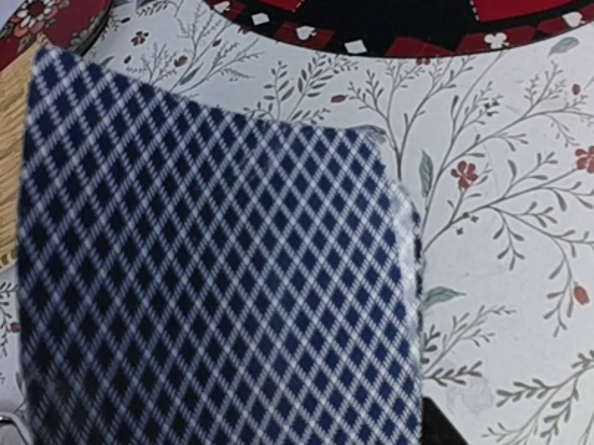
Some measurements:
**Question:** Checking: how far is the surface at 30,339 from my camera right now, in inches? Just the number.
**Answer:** 1.9

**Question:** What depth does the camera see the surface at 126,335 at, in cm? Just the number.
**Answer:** 5.5

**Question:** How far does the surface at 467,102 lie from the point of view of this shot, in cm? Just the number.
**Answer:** 28.1

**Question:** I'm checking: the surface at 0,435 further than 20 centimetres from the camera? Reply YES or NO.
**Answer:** YES

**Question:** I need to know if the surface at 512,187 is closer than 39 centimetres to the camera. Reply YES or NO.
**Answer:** YES

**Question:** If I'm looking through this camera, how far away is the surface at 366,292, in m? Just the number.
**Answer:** 0.073

